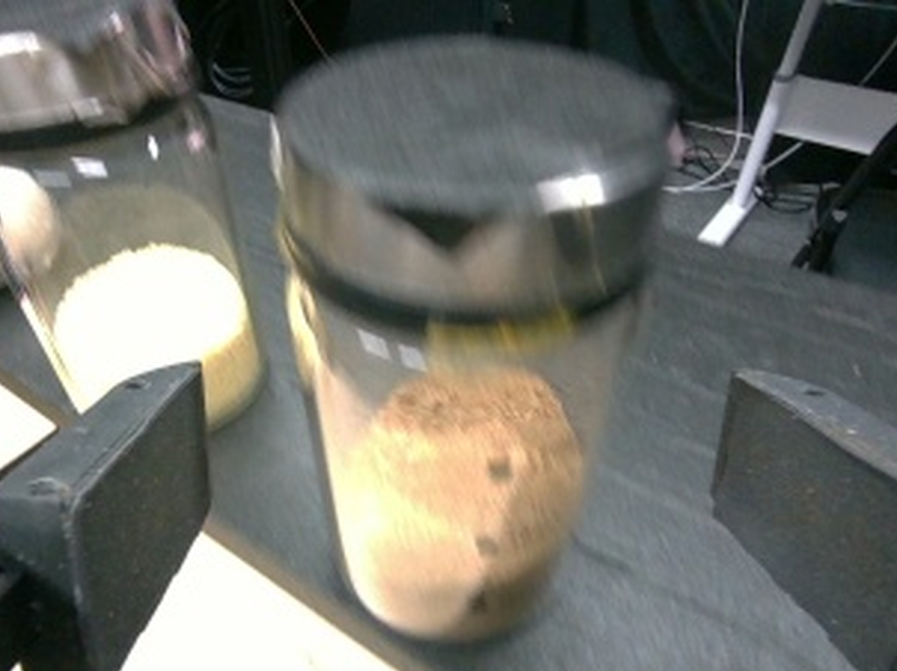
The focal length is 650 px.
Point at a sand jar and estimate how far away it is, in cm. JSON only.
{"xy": [54, 81], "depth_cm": 11.7}
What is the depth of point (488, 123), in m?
0.08
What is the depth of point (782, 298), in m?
0.23
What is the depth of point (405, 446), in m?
0.10
